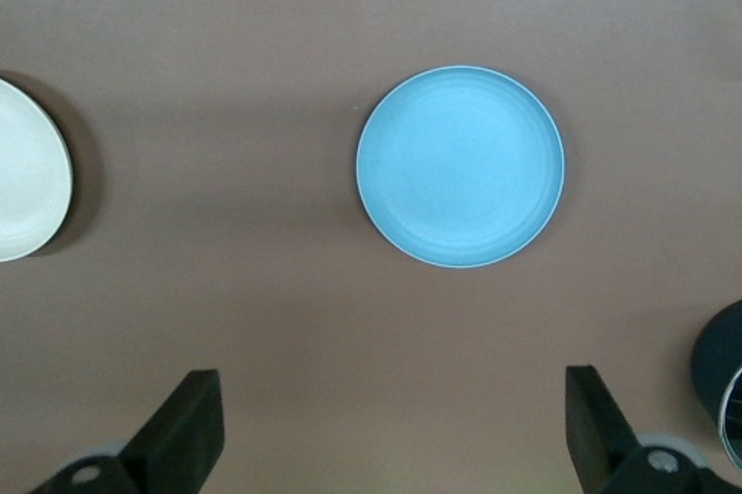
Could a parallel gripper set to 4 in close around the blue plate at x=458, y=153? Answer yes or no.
No.
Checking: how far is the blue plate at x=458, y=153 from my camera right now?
I'd estimate 57.4 cm.
